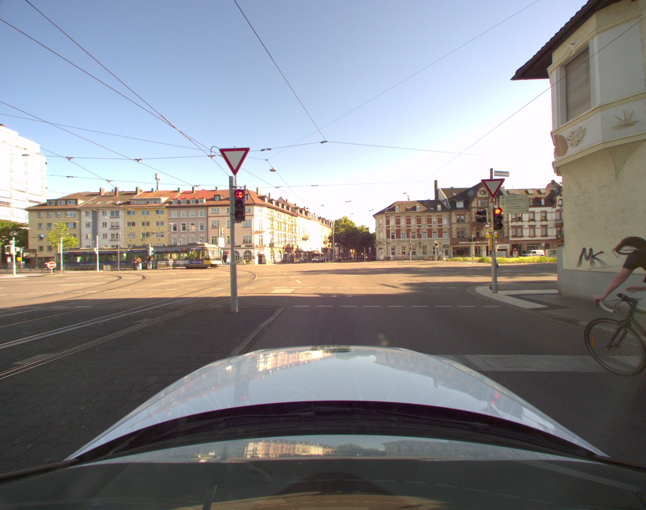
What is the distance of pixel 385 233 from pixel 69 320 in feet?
184

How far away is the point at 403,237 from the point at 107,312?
5732 centimetres

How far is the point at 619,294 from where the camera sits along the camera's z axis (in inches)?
123

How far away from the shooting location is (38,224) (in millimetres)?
59008

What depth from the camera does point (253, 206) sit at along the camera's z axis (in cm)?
5807

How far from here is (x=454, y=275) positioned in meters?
15.7

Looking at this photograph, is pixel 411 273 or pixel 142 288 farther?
pixel 411 273

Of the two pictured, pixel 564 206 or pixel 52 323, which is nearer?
pixel 52 323

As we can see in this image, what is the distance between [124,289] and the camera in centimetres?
1113

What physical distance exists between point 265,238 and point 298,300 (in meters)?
53.7

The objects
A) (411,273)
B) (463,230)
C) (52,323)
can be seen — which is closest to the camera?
(52,323)

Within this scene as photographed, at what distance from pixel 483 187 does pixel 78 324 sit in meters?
12.5

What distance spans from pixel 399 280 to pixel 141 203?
68.6 meters

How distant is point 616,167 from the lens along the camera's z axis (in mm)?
6073

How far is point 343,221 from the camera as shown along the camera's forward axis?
68.5 meters

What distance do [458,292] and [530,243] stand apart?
210 feet

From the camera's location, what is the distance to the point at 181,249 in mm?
32784

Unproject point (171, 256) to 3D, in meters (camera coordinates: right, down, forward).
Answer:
(-21.62, 0.36, 33.56)

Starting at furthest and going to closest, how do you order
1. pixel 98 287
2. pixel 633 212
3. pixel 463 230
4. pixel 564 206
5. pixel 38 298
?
pixel 463 230, pixel 98 287, pixel 38 298, pixel 564 206, pixel 633 212

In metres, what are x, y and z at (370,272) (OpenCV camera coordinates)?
(3.41, 1.45, 19.27)

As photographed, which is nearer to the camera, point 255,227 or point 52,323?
point 52,323

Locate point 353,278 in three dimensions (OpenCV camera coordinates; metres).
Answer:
(1.58, 1.49, 14.81)

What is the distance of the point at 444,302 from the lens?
749cm
